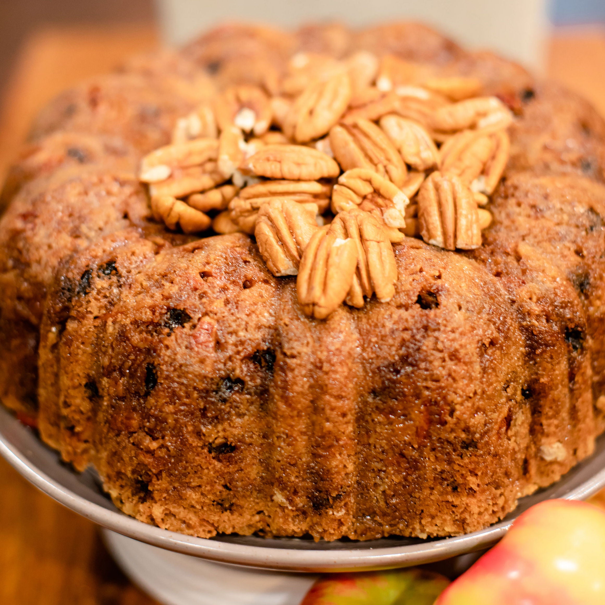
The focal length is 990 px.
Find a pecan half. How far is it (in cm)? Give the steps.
Location: (291, 164)
Edges: (245, 161), (338, 166)
Apparent size = sqrt((338 - 245)**2 + (166 - 161)**2) = 93 px
Actual size ~ 3.3 cm
Depth = focal length * actual size / apparent size = 990 * 3.3 / 93 = 35.1 cm
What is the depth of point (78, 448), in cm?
35.7
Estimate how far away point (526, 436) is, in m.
0.342
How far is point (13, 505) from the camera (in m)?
0.427
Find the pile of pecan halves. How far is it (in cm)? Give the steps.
Location: (336, 172)
Edges: (148, 184), (508, 154)
Apparent size = sqrt((508 - 148)**2 + (184 - 154)**2) = 361 px
Actual size ~ 13.2 cm
Depth = focal length * actual size / apparent size = 990 * 13.2 / 361 = 36.2 cm
